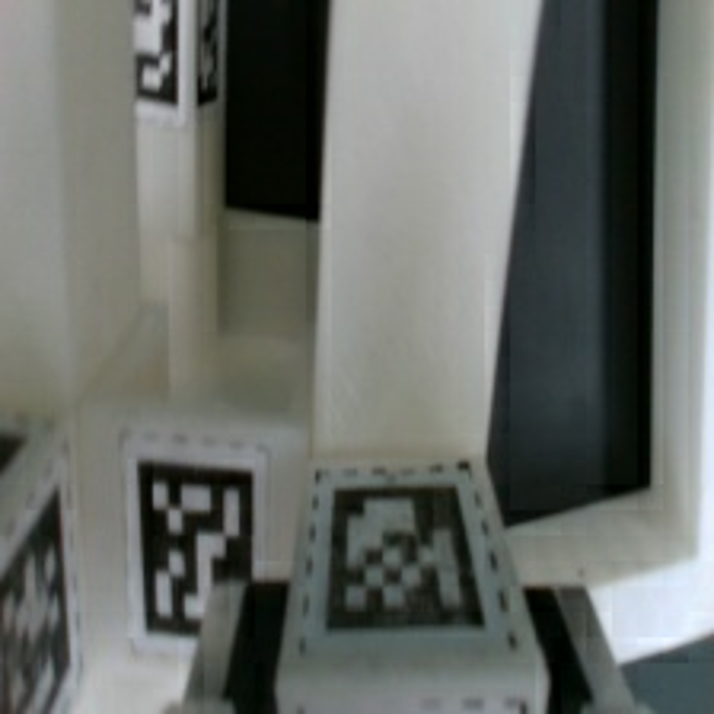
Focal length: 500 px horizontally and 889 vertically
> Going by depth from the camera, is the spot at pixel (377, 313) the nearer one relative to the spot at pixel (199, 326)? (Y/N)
Y
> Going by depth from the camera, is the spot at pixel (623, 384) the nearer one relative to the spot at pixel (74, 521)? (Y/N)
N
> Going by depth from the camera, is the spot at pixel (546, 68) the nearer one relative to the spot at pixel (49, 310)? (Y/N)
N
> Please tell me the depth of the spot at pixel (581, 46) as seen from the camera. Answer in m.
0.170 metres
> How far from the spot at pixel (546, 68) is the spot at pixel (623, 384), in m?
0.074 metres
